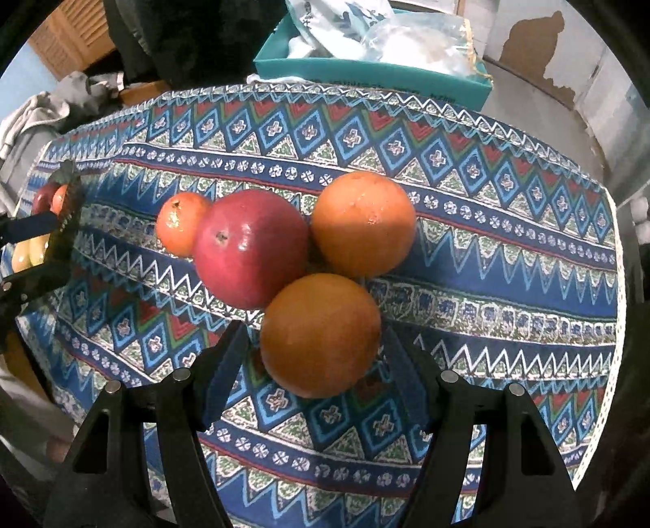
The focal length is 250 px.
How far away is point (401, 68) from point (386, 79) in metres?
0.03

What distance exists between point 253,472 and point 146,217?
0.748ft

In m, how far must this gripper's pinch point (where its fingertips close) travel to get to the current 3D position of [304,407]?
0.06

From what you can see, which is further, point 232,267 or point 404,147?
point 404,147

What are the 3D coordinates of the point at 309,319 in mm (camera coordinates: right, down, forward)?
(-2, 24, 104)

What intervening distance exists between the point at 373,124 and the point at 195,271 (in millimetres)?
187

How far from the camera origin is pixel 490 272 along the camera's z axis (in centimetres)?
15.6

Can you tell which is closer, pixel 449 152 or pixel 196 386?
pixel 196 386

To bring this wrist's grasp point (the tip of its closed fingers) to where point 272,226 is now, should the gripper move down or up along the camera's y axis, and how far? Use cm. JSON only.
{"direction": "up", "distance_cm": 5.4}

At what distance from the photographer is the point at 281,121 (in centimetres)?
19.7

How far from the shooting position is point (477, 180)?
0.557 feet

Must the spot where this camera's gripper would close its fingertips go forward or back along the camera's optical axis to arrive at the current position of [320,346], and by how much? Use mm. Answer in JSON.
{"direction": "back", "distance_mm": 28}

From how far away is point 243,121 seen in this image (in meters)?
0.20

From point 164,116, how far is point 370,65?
26.2cm

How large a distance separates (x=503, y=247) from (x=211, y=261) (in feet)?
0.69

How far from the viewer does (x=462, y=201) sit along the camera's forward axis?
171mm

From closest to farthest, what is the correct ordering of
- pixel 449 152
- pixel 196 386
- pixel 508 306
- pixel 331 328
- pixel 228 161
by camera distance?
1. pixel 196 386
2. pixel 331 328
3. pixel 508 306
4. pixel 449 152
5. pixel 228 161

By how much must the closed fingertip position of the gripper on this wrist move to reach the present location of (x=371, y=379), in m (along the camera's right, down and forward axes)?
(0.036, 0.039, 0.019)

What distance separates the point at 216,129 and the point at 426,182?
0.20m

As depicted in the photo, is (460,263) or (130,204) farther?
(130,204)

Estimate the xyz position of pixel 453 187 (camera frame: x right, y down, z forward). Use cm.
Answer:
(11.2, -6.1, 17.3)

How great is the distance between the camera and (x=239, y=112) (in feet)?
0.67

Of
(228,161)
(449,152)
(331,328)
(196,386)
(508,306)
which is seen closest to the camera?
(196,386)

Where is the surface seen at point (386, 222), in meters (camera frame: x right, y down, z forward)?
(0.037, -0.021, 0.124)

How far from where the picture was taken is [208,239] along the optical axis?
126mm

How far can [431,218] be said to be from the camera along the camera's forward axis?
0.17 metres

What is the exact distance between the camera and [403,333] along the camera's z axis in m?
0.10
